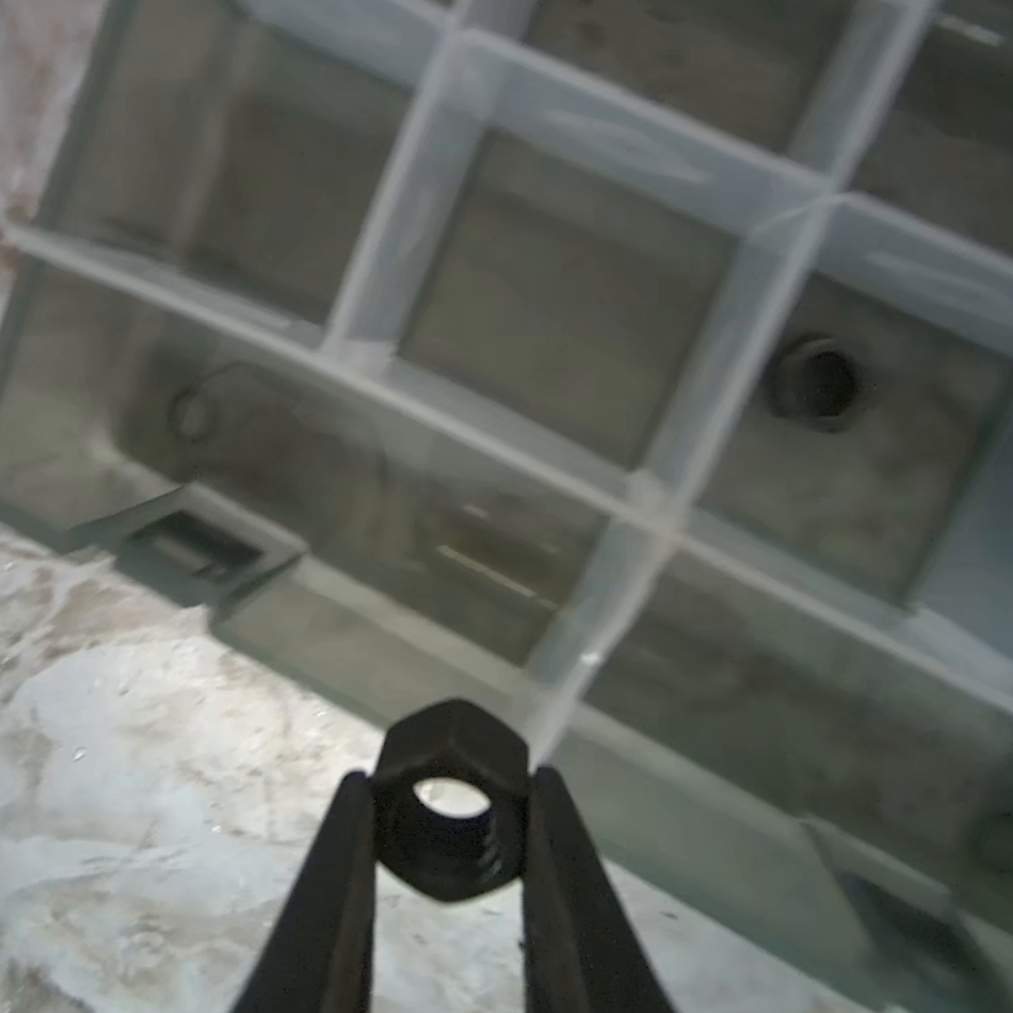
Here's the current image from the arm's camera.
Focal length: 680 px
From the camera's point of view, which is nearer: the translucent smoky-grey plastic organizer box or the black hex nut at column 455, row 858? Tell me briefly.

The black hex nut sits closer.

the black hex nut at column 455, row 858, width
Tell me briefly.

Best guess: 0.020 metres.

